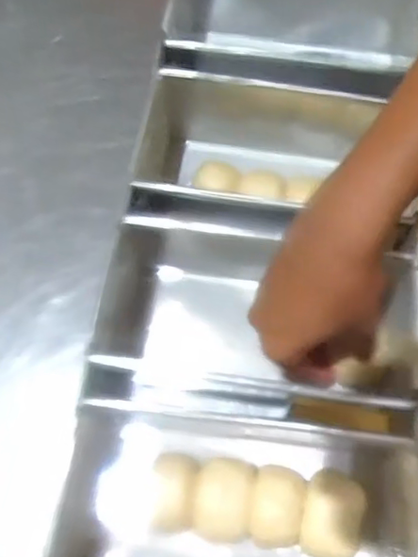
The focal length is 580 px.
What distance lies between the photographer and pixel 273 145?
1.695 feet

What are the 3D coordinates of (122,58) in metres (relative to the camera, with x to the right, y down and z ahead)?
(-0.085, -0.217, 0.567)

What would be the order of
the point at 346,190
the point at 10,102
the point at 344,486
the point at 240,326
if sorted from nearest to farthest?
the point at 346,190 < the point at 344,486 < the point at 240,326 < the point at 10,102

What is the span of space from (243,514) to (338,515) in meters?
0.062

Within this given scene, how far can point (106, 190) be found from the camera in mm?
528

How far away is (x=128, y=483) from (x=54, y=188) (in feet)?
0.886

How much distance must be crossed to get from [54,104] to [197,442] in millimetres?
357

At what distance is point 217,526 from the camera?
15.40 inches

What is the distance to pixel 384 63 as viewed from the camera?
1.795 ft

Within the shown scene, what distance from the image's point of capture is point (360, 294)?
1.046 feet

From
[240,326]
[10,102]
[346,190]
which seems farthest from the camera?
[10,102]

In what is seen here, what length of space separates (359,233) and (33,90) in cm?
42.2

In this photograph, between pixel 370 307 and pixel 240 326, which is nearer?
pixel 370 307

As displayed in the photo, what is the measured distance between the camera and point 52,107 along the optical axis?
57.7 cm

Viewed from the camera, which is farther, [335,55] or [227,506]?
[335,55]

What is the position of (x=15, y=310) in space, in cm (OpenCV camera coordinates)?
(-15.7, 2.5, 49.0)

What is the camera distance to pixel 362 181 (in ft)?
1.007

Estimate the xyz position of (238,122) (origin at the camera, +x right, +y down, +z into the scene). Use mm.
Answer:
(27, -140, 513)

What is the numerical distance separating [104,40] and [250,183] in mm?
236

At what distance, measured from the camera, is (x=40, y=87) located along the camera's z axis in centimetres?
59.4

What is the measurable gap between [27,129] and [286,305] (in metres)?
0.358

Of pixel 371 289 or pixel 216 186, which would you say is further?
pixel 216 186

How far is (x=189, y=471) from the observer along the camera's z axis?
415 mm
